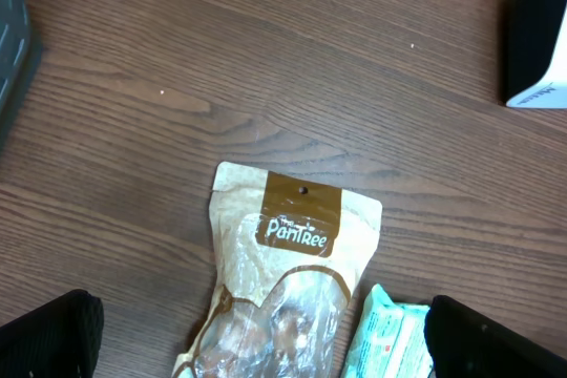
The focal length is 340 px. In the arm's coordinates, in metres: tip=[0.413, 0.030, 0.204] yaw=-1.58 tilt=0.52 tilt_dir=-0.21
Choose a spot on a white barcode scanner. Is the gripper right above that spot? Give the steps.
White barcode scanner: pixel (551, 24)
Where the gripper would land: (232, 242)
Offset right in the image ≈ 0.255 m
Offset up in the image ≈ 0.180 m
Image right, in the arm's axes = (cos(yaw), sin(yaw)) = (cos(-1.58), sin(-1.58)) = (-0.009, -1.000)
Image up, in the arm's axes = (-sin(yaw), cos(yaw)) = (1.000, -0.009)
Move = offset right × image right + offset up × image up = 0.255 × (-0.009, -1.000) + 0.180 × (1.000, -0.009) = (0.178, -0.257) m
Goal = tip + move = (0.413, 0.030) + (0.178, -0.257) = (0.591, -0.227) m
Length of the move = √(0.178² + (-0.257)²) = 0.313 m
Lined up (within 0.02 m)? 0.313 ≥ 0.02, so no
